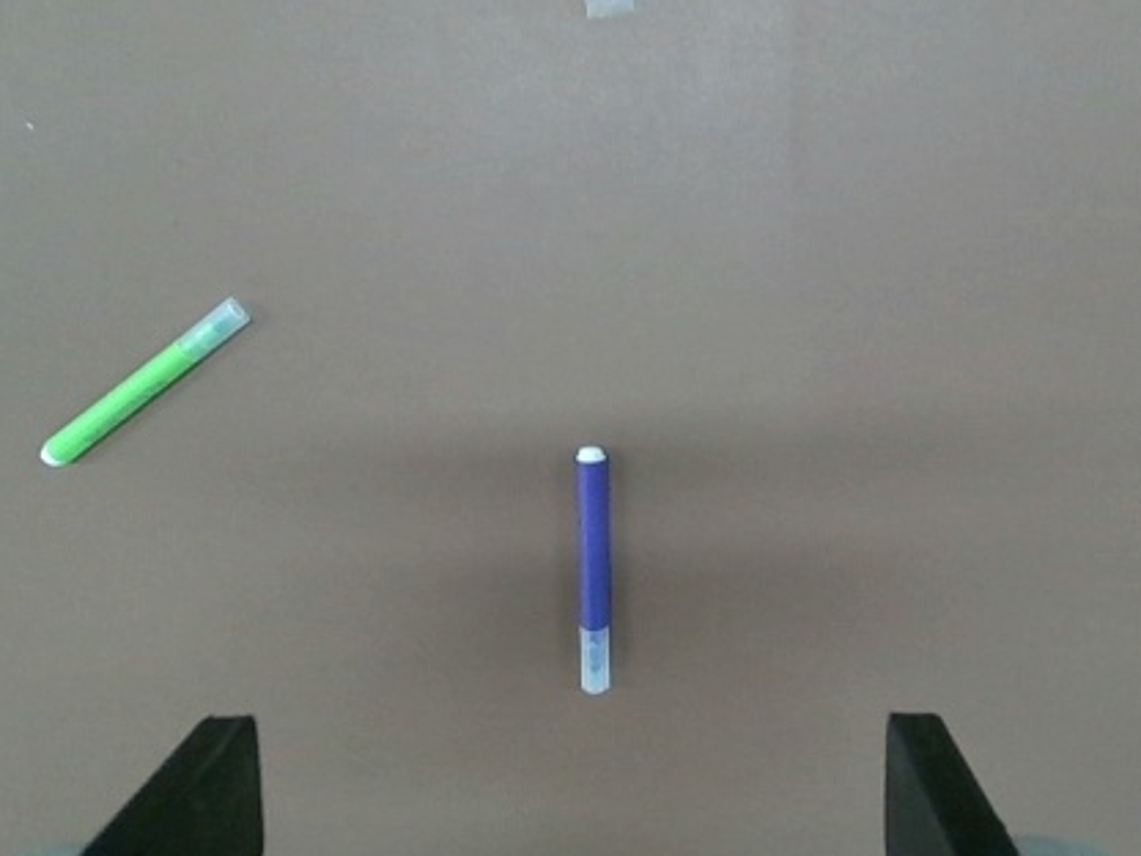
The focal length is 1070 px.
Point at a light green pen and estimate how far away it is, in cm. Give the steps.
Pixel: (143, 385)
Opposite edges: (45, 462), (244, 307)
Size in the image = √((244 − 45)² + (462 − 307)²) = 252 px
Actual size ≈ 13.6 cm
Depth = focal length × actual size / size in the image = 1070 × 13.6 / 252 = 57.7 cm
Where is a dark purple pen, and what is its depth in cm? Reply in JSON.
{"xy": [593, 563], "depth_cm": 55.4}
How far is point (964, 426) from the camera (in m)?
0.550
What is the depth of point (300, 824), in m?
0.588
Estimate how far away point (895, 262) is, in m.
0.538
